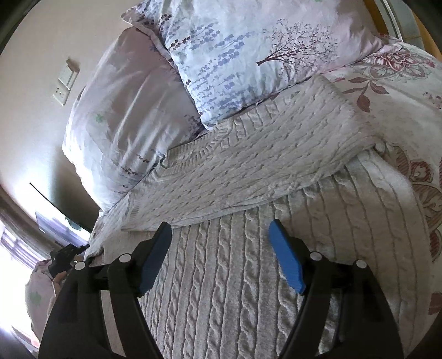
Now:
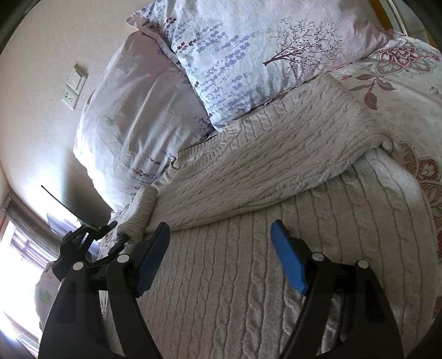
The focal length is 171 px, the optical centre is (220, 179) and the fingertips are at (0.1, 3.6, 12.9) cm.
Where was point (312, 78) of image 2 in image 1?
[305, 79]
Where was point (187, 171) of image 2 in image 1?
[176, 170]
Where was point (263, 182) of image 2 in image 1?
[255, 182]
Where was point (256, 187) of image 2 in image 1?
[247, 186]
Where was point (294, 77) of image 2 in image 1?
[287, 77]
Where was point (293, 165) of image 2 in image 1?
[285, 165]
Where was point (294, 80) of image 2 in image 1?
[287, 80]
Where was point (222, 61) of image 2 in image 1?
[215, 60]
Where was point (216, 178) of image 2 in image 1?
[206, 177]
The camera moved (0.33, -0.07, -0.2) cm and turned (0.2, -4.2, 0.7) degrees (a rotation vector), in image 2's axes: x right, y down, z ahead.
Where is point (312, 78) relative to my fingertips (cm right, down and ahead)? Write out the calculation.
Match in image 1: (305, 79)
Lens distortion: too large to triangulate
Estimated depth: about 21.3 cm
Right of the camera: about 15.0 cm
Down from the camera: about -16.6 cm
From the fingertips = (right, down, depth) - fingertips = (15.0, -16.6, 21.3) - (0.1, 3.6, 12.9) = (14.9, -20.2, 8.4) cm
Is that point where the fingertips would close? no
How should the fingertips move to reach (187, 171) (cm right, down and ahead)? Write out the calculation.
Match in image 1: (176, 170)
Lens distortion: small
With the camera's turn undone = (176, 170) rotated by (-0.2, 4.2, -0.7) degrees = (189, 171)
Disparity in x = 189 - 187 = 2 px, too small to triangulate
Estimated depth: about 31.3 cm
Right of the camera: about -6.3 cm
Down from the camera: about -1.4 cm
From the fingertips = (right, down, depth) - fingertips = (-6.3, -1.4, 31.3) - (0.1, 3.6, 12.9) = (-6.4, -5.0, 18.4) cm
Is that point where the fingertips would close? no
